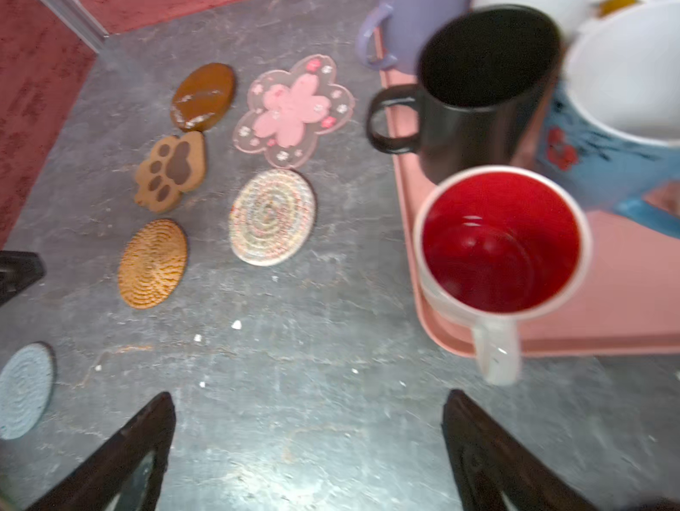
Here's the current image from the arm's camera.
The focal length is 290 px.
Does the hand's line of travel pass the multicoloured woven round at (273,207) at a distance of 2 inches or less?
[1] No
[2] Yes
2
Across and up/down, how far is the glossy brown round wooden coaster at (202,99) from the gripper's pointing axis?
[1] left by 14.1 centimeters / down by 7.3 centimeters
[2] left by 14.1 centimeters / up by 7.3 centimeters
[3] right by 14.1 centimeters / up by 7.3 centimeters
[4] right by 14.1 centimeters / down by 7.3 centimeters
2
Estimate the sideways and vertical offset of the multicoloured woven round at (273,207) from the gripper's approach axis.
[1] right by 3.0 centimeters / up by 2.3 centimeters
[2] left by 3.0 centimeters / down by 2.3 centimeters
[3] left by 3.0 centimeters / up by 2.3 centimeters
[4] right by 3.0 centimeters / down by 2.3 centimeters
2
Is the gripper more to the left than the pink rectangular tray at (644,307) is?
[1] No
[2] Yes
2
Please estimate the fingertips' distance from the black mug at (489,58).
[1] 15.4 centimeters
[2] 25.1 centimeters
2
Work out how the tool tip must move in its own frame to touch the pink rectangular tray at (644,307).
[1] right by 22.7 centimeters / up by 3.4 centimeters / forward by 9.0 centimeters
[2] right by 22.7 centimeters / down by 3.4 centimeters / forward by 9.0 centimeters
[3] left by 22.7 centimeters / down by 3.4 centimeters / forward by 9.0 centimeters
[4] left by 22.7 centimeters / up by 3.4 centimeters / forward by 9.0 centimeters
2
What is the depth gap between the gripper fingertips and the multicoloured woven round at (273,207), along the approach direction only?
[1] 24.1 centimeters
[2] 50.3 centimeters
1
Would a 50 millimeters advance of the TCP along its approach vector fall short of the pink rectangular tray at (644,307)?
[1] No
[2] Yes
2
